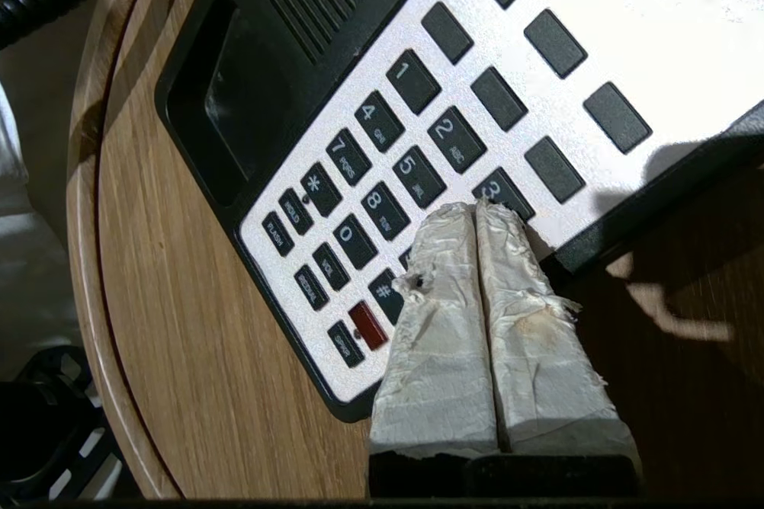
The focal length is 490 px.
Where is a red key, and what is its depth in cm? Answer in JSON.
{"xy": [362, 318], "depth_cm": 15.2}
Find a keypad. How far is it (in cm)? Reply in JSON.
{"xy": [419, 178], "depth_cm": 13.5}
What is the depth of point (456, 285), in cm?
10.0
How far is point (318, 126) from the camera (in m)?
0.150
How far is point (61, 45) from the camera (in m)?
0.233
